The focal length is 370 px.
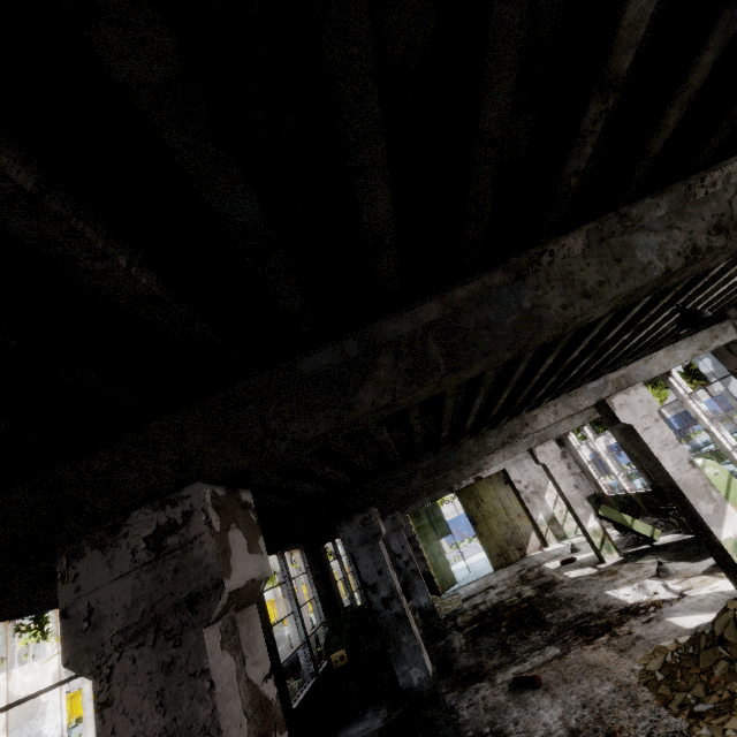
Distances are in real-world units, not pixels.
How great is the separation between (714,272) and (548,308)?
4.37 m

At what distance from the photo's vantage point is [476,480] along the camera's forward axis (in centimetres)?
1867

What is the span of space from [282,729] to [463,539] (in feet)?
125

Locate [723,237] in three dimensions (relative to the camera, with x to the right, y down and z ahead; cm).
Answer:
(200, -74, 208)

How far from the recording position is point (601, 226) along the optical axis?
2039 mm

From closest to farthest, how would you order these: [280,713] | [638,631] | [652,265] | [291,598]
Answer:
[280,713], [652,265], [638,631], [291,598]

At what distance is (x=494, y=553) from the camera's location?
17.6 metres

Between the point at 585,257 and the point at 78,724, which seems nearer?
the point at 585,257

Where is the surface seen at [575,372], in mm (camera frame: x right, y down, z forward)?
(3841, 75, 6848)

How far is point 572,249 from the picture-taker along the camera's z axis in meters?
2.06

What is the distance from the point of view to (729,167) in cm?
205

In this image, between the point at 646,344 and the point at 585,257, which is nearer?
the point at 585,257

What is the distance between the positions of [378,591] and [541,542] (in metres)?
14.0

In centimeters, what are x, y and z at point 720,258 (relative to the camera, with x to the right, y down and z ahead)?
(213, -67, 223)

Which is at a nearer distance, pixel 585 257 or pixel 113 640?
pixel 113 640

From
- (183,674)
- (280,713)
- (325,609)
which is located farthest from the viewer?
(325,609)

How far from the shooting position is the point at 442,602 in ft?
49.0

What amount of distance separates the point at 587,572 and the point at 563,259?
12867 millimetres

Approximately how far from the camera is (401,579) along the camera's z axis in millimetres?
17594

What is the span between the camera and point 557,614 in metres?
9.36

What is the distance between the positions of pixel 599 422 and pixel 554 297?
54.7m

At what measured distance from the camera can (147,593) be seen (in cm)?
175

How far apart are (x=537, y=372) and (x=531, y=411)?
90.0 inches
